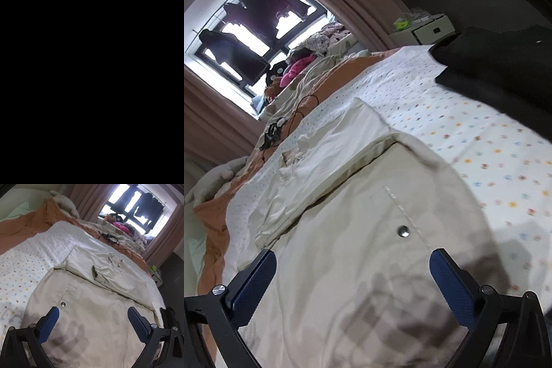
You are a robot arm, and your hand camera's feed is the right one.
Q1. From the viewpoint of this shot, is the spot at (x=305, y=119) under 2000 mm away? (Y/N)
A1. Y

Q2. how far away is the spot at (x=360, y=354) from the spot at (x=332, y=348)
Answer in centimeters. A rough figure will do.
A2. approx 4 cm

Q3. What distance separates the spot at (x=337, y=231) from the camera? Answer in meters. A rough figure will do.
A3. Maybe 0.27 m.

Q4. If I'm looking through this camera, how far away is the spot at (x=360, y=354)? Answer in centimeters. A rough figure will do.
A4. Approximately 13 cm.

